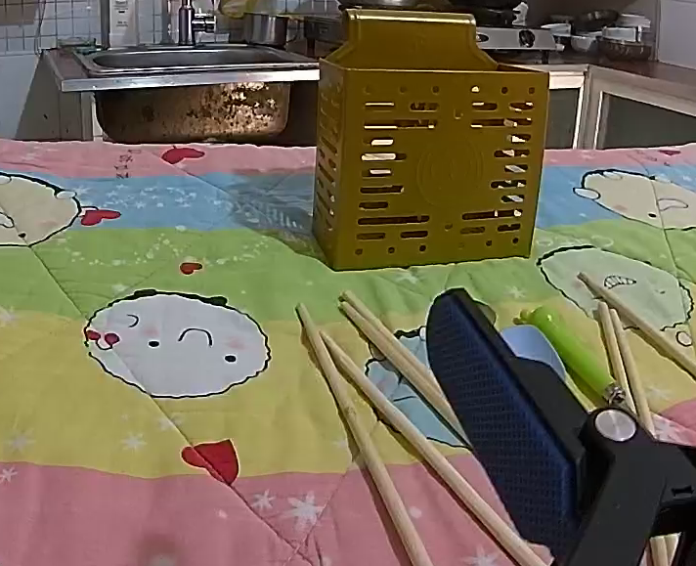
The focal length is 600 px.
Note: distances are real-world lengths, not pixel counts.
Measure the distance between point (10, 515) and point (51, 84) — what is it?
1.546 m

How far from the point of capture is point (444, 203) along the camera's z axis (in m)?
0.399

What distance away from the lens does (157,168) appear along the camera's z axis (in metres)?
0.519

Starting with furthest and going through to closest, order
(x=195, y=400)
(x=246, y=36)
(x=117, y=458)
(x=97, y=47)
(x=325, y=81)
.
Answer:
(x=246, y=36)
(x=97, y=47)
(x=325, y=81)
(x=195, y=400)
(x=117, y=458)

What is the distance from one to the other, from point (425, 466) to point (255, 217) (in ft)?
0.856

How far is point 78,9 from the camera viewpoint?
1389 millimetres

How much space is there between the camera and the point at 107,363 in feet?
0.908

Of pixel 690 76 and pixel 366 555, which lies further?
pixel 690 76

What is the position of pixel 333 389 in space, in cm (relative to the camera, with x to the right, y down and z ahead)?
(-0.5, 5.0, 28.6)

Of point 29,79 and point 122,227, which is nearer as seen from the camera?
point 122,227

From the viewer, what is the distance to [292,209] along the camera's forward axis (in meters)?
0.472

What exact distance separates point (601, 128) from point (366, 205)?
1.612m

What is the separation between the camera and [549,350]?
0.305 meters

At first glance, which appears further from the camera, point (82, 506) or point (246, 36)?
point (246, 36)

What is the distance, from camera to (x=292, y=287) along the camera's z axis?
36.7cm

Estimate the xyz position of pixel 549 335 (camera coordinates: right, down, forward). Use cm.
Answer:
(11.4, 3.4, 32.6)

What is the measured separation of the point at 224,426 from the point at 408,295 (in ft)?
0.515

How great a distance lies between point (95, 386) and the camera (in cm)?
25.8

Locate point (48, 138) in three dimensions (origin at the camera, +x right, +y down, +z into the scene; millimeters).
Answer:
(-833, -390, 1504)

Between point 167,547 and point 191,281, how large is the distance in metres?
0.200

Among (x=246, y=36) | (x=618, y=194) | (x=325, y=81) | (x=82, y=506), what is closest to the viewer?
(x=82, y=506)

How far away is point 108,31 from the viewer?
141.5 cm

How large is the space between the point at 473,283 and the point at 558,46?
1867 millimetres
